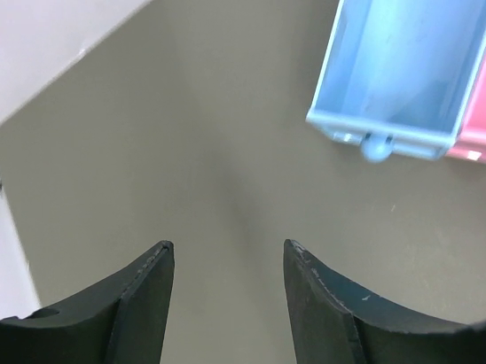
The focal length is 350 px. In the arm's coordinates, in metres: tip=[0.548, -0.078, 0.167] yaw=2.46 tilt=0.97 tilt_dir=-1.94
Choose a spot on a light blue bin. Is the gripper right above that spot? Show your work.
Light blue bin: at (406, 49)
Going straight down, the gripper lands at: (300, 233)
Error right in the picture ~ 0.077 m
Error up in the picture ~ 0.129 m
Picture right, in the arm's axes = (cos(yaw), sin(yaw)) = (cos(2.46), sin(2.46)) = (-0.777, 0.630)
Picture up, in the arm's axes = (-sin(yaw), cos(yaw)) = (-0.630, -0.777)
Move = error right * picture right + error up * picture up = 0.077 * (-0.777, 0.630) + 0.129 * (-0.630, -0.777) = (-0.141, -0.052) m
Goal = tip + move = (0.548, -0.078) + (-0.141, -0.052) = (0.407, -0.130) m
Distance to move = sqrt((-0.141)**2 + (-0.052)**2) = 0.150 m
Lined up (within 0.02 m)? 0.150 >= 0.02, so no
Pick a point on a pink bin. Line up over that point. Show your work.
Pink bin: at (479, 143)
Going straight down, the gripper lands at: (300, 233)
Error right in the picture ~ 0.112 m
Error up in the picture ~ 0.054 m
Picture right, in the arm's axes = (cos(yaw), sin(yaw)) = (cos(2.46), sin(2.46)) = (-0.777, 0.630)
Picture up, in the arm's axes = (-sin(yaw), cos(yaw)) = (-0.630, -0.777)
Move = error right * picture right + error up * picture up = 0.112 * (-0.777, 0.630) + 0.054 * (-0.630, -0.777) = (-0.121, 0.029) m
Goal = tip + move = (0.548, -0.078) + (-0.121, 0.029) = (0.427, -0.049) m
Distance to move = sqrt((-0.121)**2 + 0.029**2) = 0.124 m
Lined up before moving (within 0.02 m)? 0.124 >= 0.02, so no
